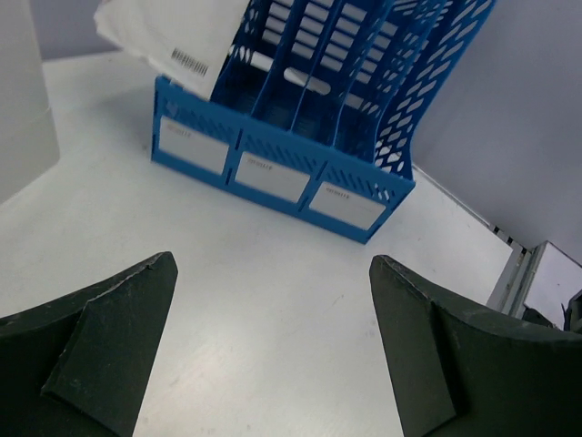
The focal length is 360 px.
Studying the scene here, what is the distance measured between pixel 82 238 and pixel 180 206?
0.389 feet

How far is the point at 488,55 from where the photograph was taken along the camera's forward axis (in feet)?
1.88

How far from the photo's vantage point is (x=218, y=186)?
49.0 centimetres

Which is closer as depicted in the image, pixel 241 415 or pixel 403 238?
pixel 241 415

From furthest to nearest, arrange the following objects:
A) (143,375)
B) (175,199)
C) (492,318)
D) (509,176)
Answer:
(509,176) → (175,199) → (143,375) → (492,318)

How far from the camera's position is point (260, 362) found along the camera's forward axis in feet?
1.20

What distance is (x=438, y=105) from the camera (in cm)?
65.0

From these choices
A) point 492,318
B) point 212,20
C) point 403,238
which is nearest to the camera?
point 492,318

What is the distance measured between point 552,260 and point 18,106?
0.81m

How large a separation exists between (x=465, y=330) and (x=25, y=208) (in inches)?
17.92

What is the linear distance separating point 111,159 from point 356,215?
33.0cm

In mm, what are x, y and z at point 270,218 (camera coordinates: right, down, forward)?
(-19, -4, 492)

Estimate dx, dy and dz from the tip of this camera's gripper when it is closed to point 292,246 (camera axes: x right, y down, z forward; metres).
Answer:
(0.016, 0.015, 0.325)

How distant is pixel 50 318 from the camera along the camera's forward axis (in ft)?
0.27

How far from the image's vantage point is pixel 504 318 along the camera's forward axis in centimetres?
8.2

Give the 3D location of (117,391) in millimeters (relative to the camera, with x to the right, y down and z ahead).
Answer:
(-48, 49, 102)

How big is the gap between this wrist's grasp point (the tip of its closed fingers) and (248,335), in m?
0.26

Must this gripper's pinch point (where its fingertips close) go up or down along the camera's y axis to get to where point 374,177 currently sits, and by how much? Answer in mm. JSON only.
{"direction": "up", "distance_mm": 68}

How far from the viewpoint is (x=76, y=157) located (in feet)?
1.49

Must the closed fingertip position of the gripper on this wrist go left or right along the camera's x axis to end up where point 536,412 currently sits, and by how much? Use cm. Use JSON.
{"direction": "right", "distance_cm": 4.5}

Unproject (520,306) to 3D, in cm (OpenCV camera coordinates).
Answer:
(35.8, 12.7, 53.4)

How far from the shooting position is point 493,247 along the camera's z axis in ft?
2.01

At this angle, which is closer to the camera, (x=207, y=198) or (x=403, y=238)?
(x=207, y=198)

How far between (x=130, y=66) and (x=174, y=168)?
0.827 ft

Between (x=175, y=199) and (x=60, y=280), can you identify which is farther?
(x=175, y=199)

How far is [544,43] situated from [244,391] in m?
0.63

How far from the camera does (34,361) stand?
0.07 metres
